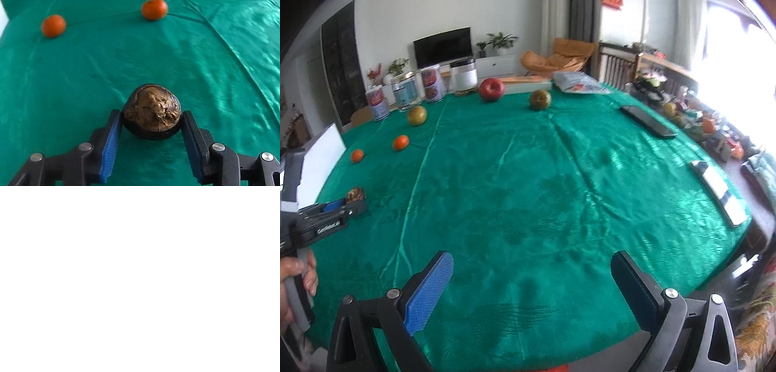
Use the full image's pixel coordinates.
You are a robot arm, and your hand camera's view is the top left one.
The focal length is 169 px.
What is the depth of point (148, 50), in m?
0.188
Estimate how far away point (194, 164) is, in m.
0.075
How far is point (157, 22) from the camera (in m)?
0.222
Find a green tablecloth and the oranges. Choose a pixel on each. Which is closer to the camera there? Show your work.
Green tablecloth: at (235, 68), depth: about 17.2 cm
Oranges: at (154, 9), depth: about 21.1 cm
Compare the depths: 17.2 < 21.1
Answer: green tablecloth
